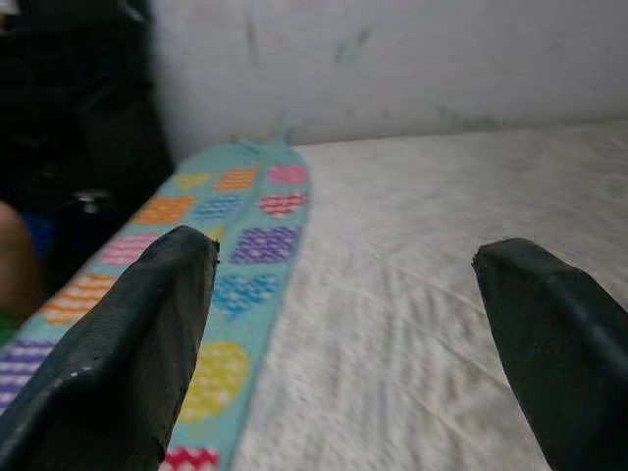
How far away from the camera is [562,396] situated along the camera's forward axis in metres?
0.071

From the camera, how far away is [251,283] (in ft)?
2.364

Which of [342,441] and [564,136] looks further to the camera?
[564,136]

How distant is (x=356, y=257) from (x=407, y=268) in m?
0.098

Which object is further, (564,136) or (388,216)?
(564,136)

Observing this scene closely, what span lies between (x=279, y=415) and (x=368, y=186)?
0.617 metres

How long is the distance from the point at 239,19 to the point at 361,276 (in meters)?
0.907

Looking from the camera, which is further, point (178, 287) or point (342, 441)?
point (342, 441)

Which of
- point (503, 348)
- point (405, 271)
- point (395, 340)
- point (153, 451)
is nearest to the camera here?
point (153, 451)

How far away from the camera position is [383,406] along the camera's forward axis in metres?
0.482

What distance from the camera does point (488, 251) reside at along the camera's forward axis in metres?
0.098

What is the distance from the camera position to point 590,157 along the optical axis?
0.948 metres

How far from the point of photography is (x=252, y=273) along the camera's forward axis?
74.6 centimetres

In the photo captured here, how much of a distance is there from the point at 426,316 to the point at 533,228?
31.5 cm

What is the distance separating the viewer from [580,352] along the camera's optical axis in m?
0.065

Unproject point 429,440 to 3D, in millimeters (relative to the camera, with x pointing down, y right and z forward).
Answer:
(228, 126, 440)

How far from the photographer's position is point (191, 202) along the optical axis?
1.021 metres

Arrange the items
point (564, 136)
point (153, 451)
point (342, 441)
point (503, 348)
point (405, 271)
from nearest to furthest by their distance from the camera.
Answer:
point (153, 451)
point (503, 348)
point (342, 441)
point (405, 271)
point (564, 136)

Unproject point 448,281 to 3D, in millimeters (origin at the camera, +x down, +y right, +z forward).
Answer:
(79, 219, 653)

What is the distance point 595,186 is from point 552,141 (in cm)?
26.0

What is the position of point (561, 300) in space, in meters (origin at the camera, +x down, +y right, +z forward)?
(0.012, 0.044, 0.071)

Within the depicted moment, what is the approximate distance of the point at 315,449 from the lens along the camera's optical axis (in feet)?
1.473

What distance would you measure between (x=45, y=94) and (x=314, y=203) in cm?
71.4
